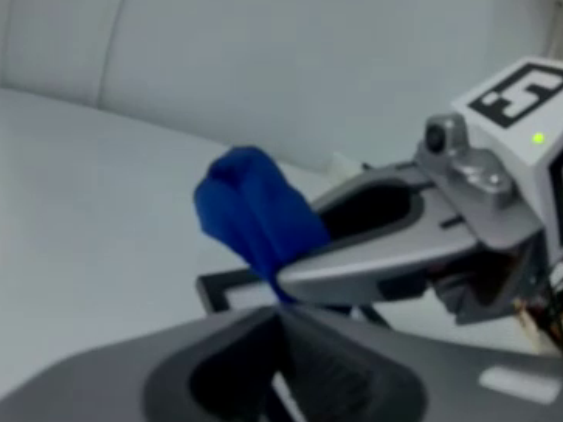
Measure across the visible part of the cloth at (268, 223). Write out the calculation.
Real span ≈ 6.9 cm
Edges: (208, 169), (304, 255)
Span in pixels = √((304 - 208)² + (255 - 169)²) = 129 px
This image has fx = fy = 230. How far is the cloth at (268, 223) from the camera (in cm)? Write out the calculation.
Distance = focal length × real span / span in pixels = 230 × 6.9 / 129 = 12.3 cm
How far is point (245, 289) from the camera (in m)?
0.186
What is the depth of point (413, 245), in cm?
9.8
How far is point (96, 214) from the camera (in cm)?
19.9
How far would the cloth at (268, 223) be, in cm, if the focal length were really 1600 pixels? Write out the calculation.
Distance = focal length × real span / span in pixels = 1600 × 6.9 / 129 = 85.6 cm
